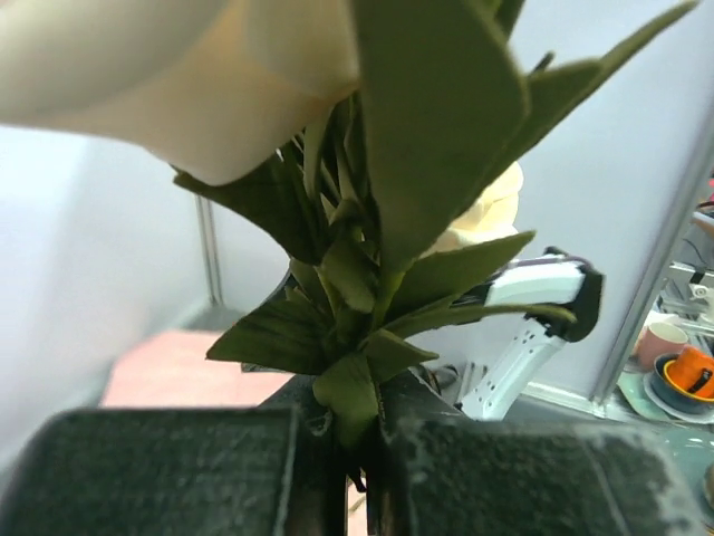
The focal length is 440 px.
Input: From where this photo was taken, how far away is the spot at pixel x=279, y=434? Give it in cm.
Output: Estimated at 3.3 centimetres.
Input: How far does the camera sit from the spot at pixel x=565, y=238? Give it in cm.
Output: That's 84.6 centimetres.
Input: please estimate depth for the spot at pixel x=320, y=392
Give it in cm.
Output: Estimated at 8.3 centimetres.
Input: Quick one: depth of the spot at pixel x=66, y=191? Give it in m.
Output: Its depth is about 0.789 metres.
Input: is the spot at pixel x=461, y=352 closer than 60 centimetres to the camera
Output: no
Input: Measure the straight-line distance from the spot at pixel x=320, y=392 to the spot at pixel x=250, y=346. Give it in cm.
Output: I'd say 2.9 centimetres.
